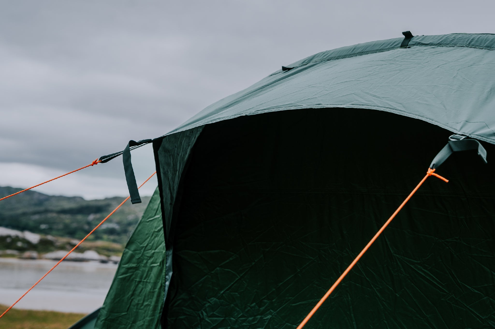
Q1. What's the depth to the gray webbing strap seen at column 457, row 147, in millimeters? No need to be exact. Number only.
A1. 1074

